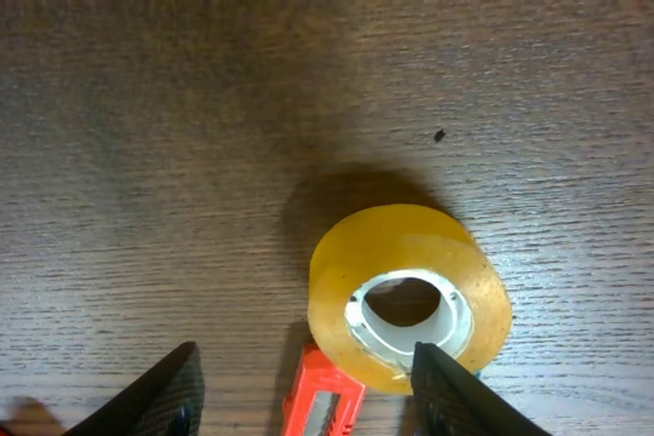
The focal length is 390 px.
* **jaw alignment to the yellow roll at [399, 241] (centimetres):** 2.2 right, 2.4 up
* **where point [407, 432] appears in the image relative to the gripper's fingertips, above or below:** below
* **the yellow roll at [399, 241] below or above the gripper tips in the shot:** above
